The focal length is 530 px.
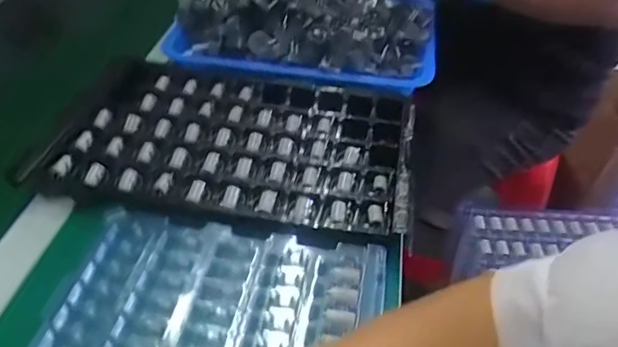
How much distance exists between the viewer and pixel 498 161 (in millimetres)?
864

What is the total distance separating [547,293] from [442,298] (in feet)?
0.190

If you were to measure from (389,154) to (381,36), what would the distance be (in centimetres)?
19.5

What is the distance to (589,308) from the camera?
0.263 metres

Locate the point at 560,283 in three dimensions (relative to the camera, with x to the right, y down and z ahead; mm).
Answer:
(134, 59, 282)

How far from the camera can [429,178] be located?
40.78 inches

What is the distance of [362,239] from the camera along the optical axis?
0.429 m

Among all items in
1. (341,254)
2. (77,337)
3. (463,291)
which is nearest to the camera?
(463,291)

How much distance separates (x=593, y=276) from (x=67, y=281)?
347 millimetres

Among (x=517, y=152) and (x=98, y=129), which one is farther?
(x=517, y=152)

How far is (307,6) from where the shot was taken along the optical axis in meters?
0.630

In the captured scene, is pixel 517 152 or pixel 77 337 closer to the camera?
pixel 77 337

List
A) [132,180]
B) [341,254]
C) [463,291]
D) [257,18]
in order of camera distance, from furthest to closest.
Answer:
[257,18] > [132,180] > [341,254] > [463,291]

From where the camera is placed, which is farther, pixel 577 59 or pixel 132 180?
pixel 577 59

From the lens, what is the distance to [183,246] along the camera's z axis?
0.424 m

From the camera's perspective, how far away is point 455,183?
1.060 metres

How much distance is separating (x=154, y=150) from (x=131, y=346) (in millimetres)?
199

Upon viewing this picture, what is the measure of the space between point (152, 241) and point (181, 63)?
277 millimetres

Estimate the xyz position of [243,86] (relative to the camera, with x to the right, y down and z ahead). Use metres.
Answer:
(-0.074, -0.098, 0.592)

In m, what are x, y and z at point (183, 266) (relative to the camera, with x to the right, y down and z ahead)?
(-0.098, 0.073, 0.411)

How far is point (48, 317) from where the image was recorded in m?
0.363

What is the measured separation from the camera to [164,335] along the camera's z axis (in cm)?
36.3

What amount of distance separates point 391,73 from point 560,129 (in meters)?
0.403
